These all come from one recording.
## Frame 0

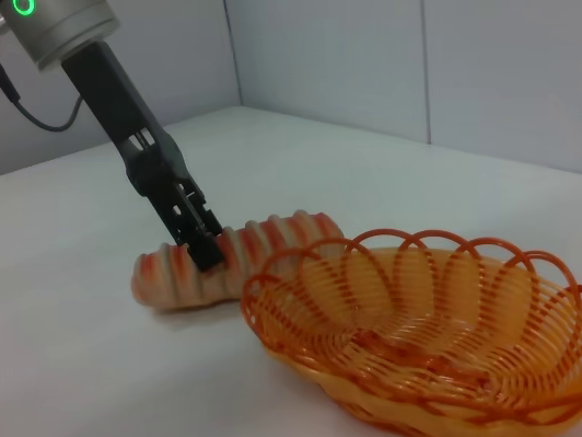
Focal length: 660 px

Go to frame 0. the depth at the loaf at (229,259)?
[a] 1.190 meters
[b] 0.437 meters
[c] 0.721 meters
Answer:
[b]
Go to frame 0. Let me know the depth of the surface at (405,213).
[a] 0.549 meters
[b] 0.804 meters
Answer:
[a]
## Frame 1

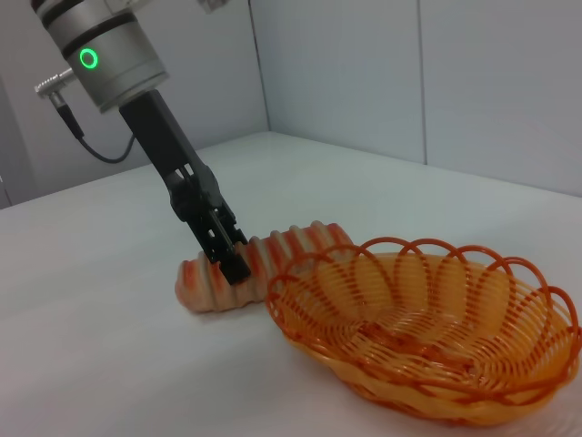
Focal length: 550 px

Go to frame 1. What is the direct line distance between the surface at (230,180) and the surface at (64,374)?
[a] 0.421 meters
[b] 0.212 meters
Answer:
[a]
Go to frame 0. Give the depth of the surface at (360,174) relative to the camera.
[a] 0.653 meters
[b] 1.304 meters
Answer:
[a]
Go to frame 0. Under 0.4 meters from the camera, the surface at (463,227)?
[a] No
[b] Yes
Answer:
[a]
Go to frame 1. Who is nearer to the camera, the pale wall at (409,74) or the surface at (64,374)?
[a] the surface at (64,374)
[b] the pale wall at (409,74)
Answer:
[a]
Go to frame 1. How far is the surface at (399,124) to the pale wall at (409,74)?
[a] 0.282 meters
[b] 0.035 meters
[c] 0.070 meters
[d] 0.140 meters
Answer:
[c]
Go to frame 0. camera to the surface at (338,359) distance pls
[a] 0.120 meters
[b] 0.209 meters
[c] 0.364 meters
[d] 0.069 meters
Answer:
[c]
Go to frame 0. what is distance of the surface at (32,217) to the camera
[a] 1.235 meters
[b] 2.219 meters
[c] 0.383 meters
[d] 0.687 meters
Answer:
[d]
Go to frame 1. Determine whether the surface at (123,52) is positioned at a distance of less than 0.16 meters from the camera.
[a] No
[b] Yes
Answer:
[a]
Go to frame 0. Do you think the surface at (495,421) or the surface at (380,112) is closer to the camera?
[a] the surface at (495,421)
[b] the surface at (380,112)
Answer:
[a]
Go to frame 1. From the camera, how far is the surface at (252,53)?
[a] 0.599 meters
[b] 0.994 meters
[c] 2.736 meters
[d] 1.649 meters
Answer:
[b]
